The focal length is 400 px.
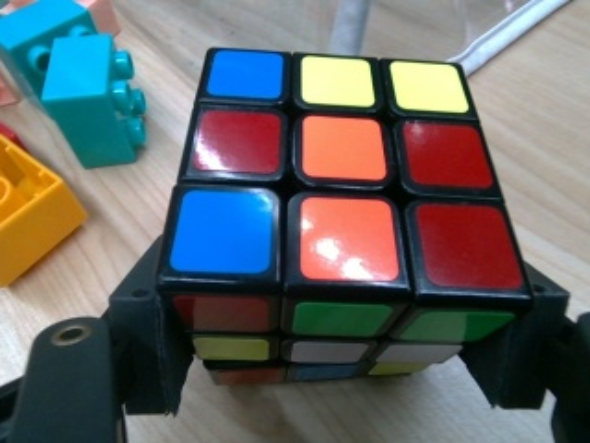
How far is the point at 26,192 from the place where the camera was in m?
0.131

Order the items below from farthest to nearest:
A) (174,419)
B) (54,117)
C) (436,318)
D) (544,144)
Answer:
(544,144), (54,117), (174,419), (436,318)

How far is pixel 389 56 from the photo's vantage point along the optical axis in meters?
0.184

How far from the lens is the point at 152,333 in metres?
0.062

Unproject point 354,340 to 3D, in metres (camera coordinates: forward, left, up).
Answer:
(0.071, -0.010, -0.021)

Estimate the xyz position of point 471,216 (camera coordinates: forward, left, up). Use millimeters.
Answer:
(63, -28, 1)

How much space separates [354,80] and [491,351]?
0.055m

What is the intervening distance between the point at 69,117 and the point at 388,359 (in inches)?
4.56

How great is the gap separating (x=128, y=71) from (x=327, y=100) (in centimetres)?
9.3

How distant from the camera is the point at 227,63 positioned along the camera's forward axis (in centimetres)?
7.8

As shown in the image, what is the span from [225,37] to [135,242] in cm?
11.2

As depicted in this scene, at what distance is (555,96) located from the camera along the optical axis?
0.569ft

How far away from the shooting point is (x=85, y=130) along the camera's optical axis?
0.129 m

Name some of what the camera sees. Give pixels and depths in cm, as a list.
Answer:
- puzzle cube (338, 209): 6.2 cm

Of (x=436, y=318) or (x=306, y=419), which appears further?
(x=306, y=419)

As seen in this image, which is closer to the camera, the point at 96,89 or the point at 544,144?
the point at 96,89

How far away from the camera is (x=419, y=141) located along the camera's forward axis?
0.071 metres

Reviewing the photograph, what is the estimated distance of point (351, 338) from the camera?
0.070 meters
